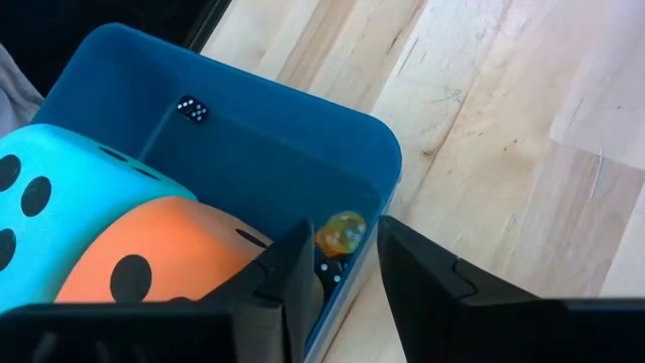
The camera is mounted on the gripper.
Operator: Approaching the tiny amber die seen at (341, 234) to sweep it over to the tiny black die seen at (191, 109): come at it from the left or right, in camera terms?
Robot: right
Operator: Would a person facing the camera see the tiny amber die seen at (341, 234) to the left of the tiny black die seen at (191, 109)?
Robot: yes
